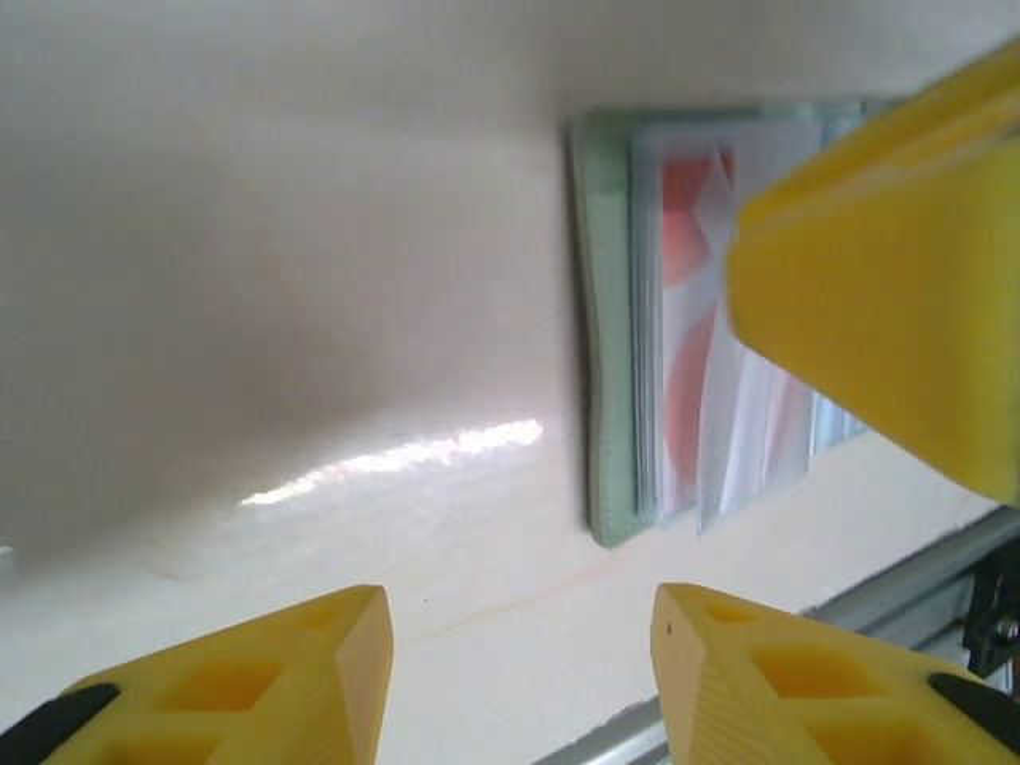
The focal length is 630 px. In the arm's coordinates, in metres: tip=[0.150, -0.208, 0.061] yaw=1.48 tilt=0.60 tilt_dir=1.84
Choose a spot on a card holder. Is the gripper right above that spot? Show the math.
Card holder: at (611, 319)
Where the gripper would land: (399, 503)
Gap right in the picture ≈ 0.052 m
Gap up in the picture ≈ 0.035 m
Picture right, in the arm's axes = (cos(yaw), sin(yaw)) = (cos(1.48), sin(1.48)) = (0.091, 0.996)
Picture up, in the arm's axes = (-sin(yaw), cos(yaw)) = (-0.996, 0.091)
Move = gap right × picture right + gap up × picture up = 0.052 × (0.091, 0.996) + 0.035 × (-0.996, 0.091) = (-0.030, 0.055) m
Target = tip + move = (0.150, -0.208) + (-0.030, 0.055) = (0.120, -0.153) m
Length of the move = √((-0.030)² + 0.055²) = 0.063 m
Lined up (within 0.02 m)? 0.063 ≥ 0.02, so no
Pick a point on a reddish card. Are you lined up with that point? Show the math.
Reddish card: at (689, 303)
Where the gripper would land: (399, 503)
Gap right in the picture ≈ 0.075 m
Gap up in the picture ≈ 0.037 m
Picture right, in the arm's axes = (cos(yaw), sin(yaw)) = (cos(1.48), sin(1.48)) = (0.091, 0.996)
Picture up, in the arm's axes = (-sin(yaw), cos(yaw)) = (-0.996, 0.091)
Move = gap right × picture right + gap up × picture up = 0.075 × (0.091, 0.996) + 0.037 × (-0.996, 0.091) = (-0.030, 0.078) m
Target = tip + move = (0.150, -0.208) + (-0.030, 0.078) = (0.120, -0.130) m
Length of the move = √((-0.030)² + 0.078²) = 0.084 m
Lined up (within 0.02 m)? 0.084 ≥ 0.02, so no
